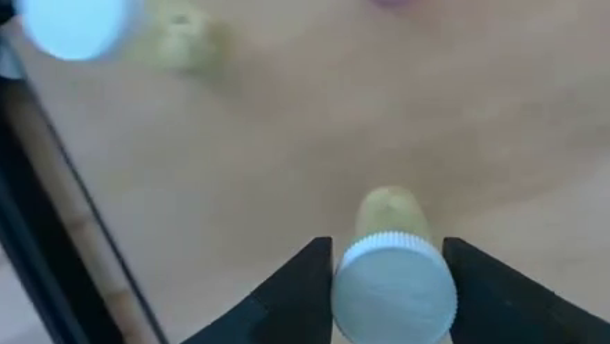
- Distance, the spot at [430, 119] to the spot at [495, 339]? Report lengths in mm. Roughly is fine. Tell me briefly.
- Estimated: 93 mm.
- Looking at this photo, is the spot at [158, 307] farther from the camera than the spot at [473, 164]? Reply YES or NO.
- YES.
- What is the depth value of the spot at [495, 339]? Report lengths in mm. Roughly is fine. Tell me briefly.
- 72 mm from the camera.
